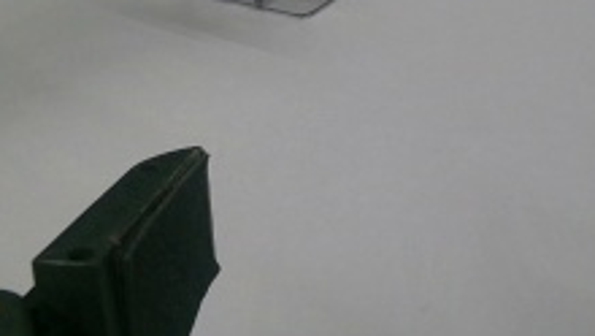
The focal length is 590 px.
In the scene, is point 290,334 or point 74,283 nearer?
point 74,283

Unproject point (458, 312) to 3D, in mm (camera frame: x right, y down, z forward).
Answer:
(50, 45, 179)

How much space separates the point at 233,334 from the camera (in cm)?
19.7

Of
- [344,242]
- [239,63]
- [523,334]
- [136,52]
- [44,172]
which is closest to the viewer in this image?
[523,334]

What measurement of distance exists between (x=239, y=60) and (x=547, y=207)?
0.201 meters

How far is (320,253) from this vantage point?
21.3 centimetres

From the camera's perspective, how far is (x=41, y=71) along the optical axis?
39.0cm

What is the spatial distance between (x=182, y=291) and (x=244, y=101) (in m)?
0.222

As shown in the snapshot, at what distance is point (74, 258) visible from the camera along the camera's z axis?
0.073 meters

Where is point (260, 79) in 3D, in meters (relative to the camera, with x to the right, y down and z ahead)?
(-0.018, -0.047, 0.320)

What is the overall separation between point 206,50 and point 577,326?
10.55 inches

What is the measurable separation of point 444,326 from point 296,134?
0.125 meters

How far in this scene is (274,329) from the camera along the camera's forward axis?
19.3cm

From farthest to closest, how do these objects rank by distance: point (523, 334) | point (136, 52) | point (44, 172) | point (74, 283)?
point (136, 52) > point (44, 172) > point (523, 334) > point (74, 283)

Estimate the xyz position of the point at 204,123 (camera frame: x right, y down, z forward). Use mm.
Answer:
(-45, -22, 300)

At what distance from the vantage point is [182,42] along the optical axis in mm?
380

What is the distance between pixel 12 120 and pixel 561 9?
1.018ft

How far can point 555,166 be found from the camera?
0.215 meters

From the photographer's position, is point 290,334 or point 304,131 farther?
point 304,131

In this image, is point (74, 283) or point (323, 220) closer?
point (74, 283)

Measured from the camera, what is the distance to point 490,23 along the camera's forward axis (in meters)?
0.309

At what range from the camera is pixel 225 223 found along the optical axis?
0.239m

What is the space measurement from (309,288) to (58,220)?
0.412ft
